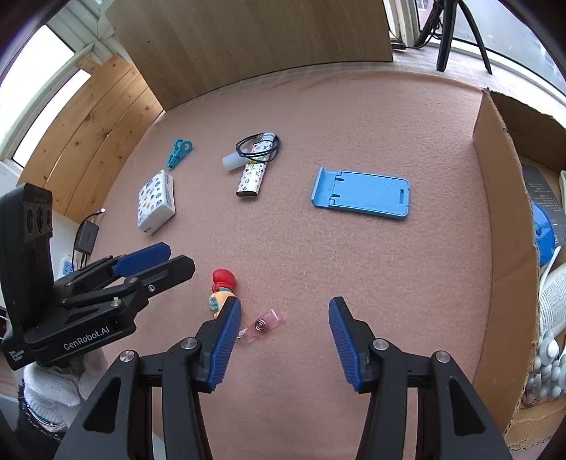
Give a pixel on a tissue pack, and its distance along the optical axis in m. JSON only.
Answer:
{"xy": [156, 201], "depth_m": 0.226}

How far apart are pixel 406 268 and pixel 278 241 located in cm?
10.2

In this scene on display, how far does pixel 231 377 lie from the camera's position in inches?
5.95

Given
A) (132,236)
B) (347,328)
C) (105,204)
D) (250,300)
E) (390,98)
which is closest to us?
(347,328)

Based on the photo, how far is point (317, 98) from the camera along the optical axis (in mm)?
232

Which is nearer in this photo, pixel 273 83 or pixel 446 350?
pixel 446 350

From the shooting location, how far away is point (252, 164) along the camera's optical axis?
20.9 centimetres

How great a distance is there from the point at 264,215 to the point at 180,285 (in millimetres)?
111

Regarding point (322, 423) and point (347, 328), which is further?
point (322, 423)

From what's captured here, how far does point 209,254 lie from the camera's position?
0.20 metres

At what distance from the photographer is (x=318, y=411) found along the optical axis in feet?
0.40

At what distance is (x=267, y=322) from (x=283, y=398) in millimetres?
62

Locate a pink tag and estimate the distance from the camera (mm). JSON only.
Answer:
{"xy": [262, 325], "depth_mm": 158}

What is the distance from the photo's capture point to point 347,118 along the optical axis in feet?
0.66

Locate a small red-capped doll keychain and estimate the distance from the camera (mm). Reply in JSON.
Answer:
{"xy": [222, 287], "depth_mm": 165}

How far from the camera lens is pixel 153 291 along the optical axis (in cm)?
12.6

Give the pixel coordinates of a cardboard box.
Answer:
[502, 226]

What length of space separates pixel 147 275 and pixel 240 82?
0.40 meters

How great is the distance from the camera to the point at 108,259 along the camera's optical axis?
15.4 centimetres

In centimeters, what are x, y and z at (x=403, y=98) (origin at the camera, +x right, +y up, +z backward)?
(14.0, 17.3, -18.5)

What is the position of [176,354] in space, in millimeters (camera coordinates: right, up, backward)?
(-40, -41, -68)

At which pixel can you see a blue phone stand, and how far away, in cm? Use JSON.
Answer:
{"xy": [363, 194], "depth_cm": 16.1}

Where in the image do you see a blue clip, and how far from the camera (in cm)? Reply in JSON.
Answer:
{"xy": [179, 152], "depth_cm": 28.0}
